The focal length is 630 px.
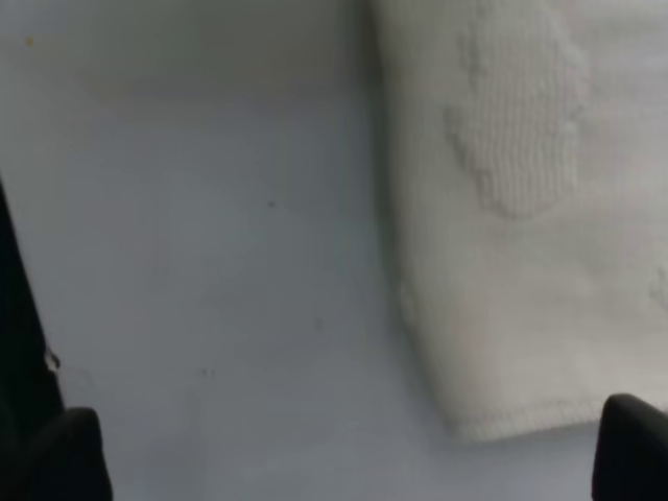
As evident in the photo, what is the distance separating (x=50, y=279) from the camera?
169 millimetres

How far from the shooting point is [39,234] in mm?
165

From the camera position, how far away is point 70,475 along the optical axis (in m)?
0.099

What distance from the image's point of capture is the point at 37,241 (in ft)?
0.544

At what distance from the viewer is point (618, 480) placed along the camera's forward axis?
0.360 feet

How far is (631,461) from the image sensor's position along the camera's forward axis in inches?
4.14

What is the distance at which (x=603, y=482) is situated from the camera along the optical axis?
116 mm

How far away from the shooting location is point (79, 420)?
0.105 meters
